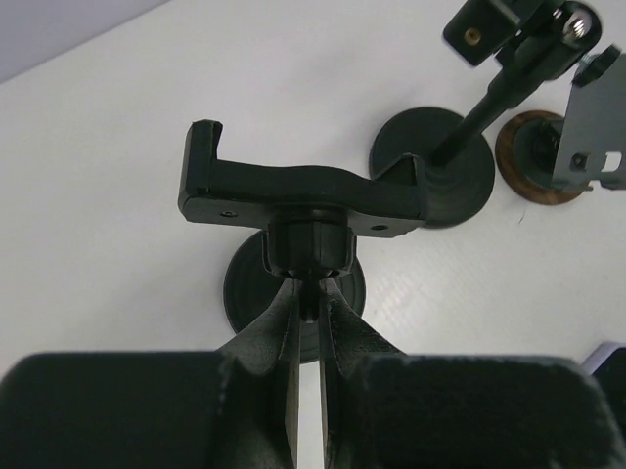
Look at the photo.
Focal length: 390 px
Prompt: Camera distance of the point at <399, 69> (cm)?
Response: It's about 36.8cm away.

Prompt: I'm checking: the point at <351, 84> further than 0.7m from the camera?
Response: No.

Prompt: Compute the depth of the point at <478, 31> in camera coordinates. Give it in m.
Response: Maybe 0.175m.

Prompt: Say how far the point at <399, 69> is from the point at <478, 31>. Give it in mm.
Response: About 206mm, straight-line.

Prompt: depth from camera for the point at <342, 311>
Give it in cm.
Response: It's 10.5cm away.

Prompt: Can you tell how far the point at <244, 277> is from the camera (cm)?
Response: Looks like 30.1cm.

